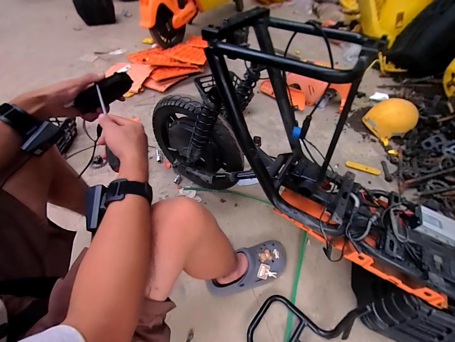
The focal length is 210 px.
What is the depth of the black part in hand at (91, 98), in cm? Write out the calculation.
Edge pixels: (76, 109), (129, 76)
Real size: about 13.8 cm
Apparent size = sqrt((129 - 76)^2 + (109 - 76)^2) = 62 px
Distance = focal length * real size / apparent size = 210 * 13.8 / 62 = 46.7 cm
